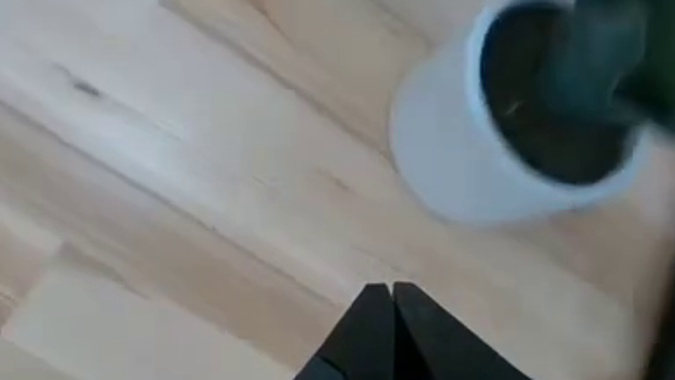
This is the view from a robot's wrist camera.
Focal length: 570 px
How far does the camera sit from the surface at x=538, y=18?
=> Around 24.5 centimetres.
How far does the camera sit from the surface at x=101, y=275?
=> Around 23.2 centimetres.
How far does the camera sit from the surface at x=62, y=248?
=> Around 22.9 centimetres.
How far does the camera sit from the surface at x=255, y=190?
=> Around 26.3 centimetres.
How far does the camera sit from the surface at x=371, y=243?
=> Around 27.8 centimetres.
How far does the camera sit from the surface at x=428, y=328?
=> Around 8.3 centimetres.
